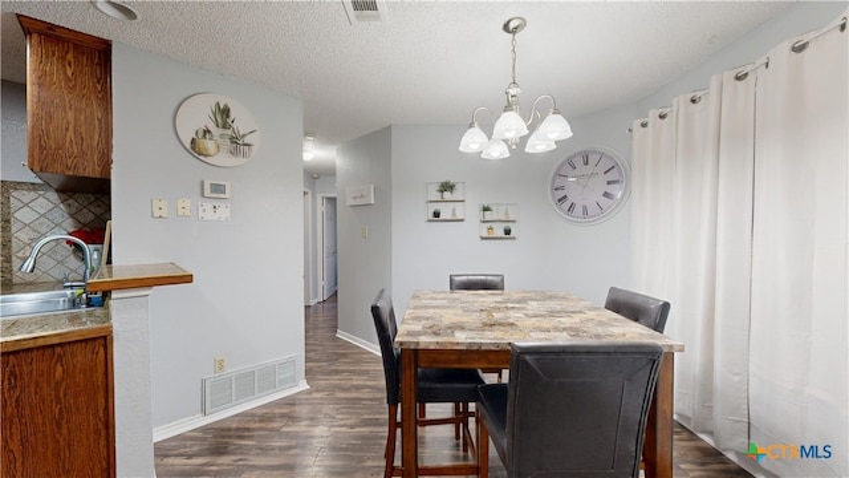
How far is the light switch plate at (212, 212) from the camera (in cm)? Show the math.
Edges: (197, 211), (230, 211)
Actual size ≈ 22.2 cm
Apparent size = 230 − 197 = 33 px
Focal length ≈ 330 px
Depth = focal length × actual size ÷ apparent size = 330 × 22.2 ÷ 33 = 222.0 cm
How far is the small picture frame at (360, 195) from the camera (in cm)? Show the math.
Edges: (345, 195), (374, 195)
Actual size ≈ 31.7 cm
Apparent size = 374 − 345 = 29 px
Depth = focal length × actual size ÷ apparent size = 330 × 31.7 ÷ 29 = 360.7 cm
